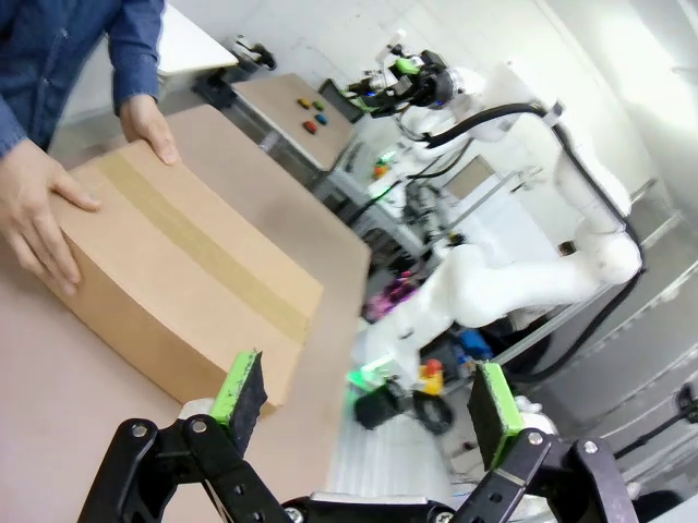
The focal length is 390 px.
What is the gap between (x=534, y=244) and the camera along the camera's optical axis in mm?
2056

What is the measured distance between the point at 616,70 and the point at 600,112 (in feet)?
2.13

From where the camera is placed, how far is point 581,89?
10.469ft

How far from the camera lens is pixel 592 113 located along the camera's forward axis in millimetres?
3291

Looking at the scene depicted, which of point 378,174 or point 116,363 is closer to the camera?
point 116,363

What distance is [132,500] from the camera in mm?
69

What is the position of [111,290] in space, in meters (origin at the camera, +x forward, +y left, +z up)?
(0.358, 0.257, -0.009)

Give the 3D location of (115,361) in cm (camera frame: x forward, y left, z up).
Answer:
(40.5, 29.0, -9.5)

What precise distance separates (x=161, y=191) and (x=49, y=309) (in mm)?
218

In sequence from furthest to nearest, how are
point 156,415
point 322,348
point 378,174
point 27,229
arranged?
point 378,174
point 322,348
point 156,415
point 27,229

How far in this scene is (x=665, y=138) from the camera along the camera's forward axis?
2700 millimetres

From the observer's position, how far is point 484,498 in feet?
0.24

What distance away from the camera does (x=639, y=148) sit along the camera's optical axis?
335.6 centimetres

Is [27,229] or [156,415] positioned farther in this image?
[156,415]

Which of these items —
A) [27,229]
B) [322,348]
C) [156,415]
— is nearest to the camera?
[27,229]

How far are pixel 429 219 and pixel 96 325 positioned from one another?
2306 mm

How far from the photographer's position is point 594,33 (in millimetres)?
2493

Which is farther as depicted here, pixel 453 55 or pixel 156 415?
pixel 453 55

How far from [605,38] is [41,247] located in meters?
3.81

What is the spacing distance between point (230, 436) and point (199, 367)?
328 millimetres

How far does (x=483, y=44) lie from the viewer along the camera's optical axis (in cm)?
315.3

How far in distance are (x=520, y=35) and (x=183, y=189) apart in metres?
3.82

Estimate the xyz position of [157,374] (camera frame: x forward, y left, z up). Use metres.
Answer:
(0.416, 0.235, -0.109)
